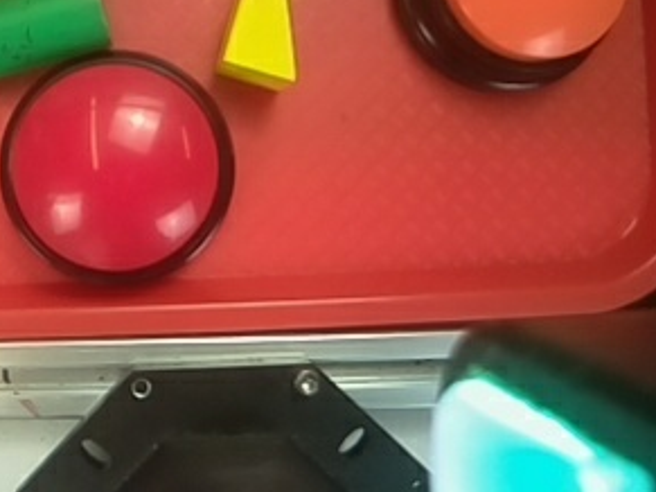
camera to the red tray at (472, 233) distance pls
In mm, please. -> 306 mm
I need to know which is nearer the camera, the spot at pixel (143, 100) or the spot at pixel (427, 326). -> the spot at pixel (143, 100)
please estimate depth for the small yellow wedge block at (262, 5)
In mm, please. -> 253 mm
